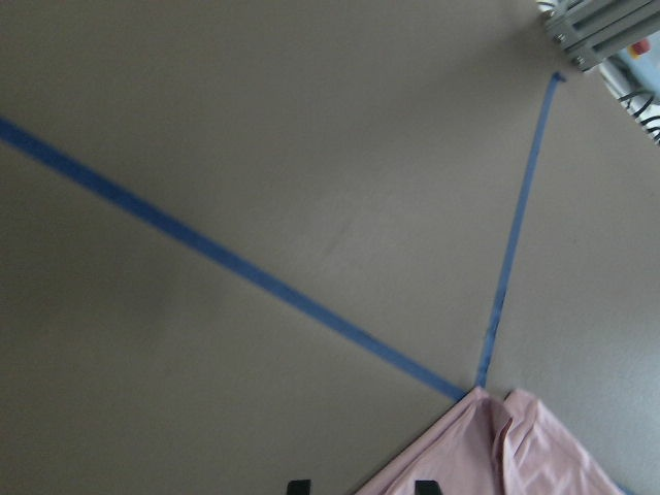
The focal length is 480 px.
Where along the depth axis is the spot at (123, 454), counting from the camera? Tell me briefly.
The range from the camera to the spot at (123, 454) is 217 millimeters.
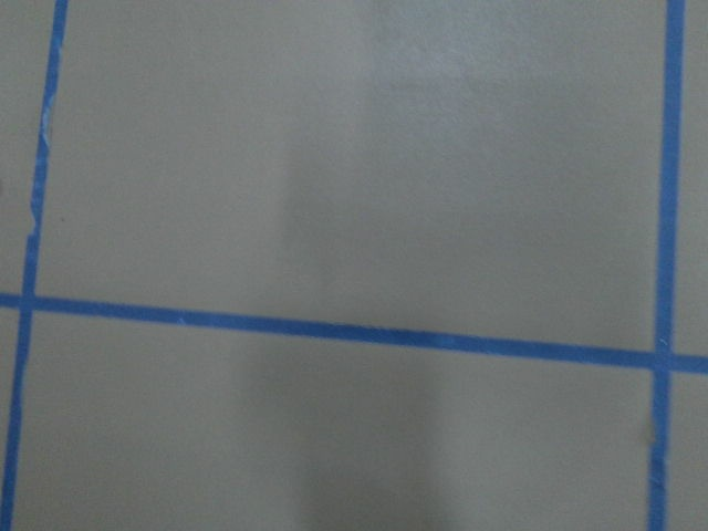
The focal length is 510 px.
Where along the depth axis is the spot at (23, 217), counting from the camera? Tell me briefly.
The range from the camera to the spot at (23, 217) is 350 millimeters.
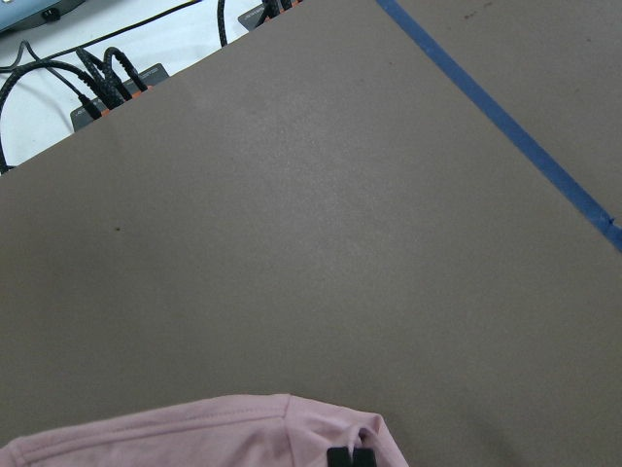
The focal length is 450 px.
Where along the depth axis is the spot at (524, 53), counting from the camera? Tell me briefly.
The range from the camera to the spot at (524, 53) is 272 millimeters.
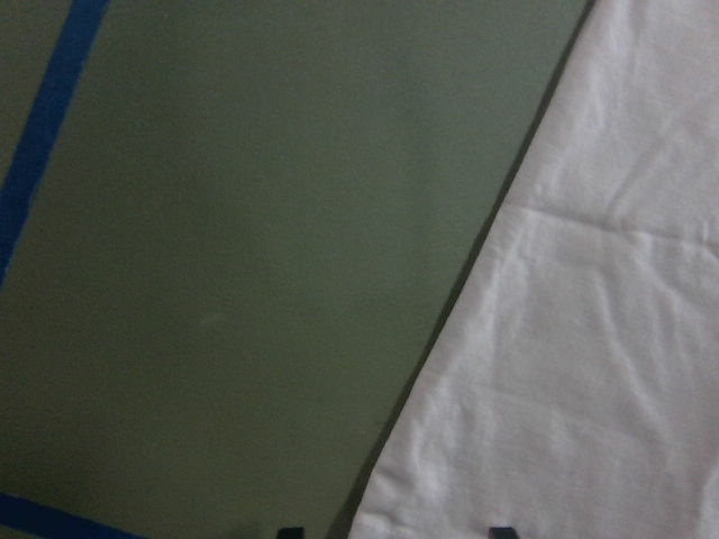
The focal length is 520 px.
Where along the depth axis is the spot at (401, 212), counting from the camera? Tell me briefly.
The range from the camera to the spot at (401, 212) is 167 millimeters.
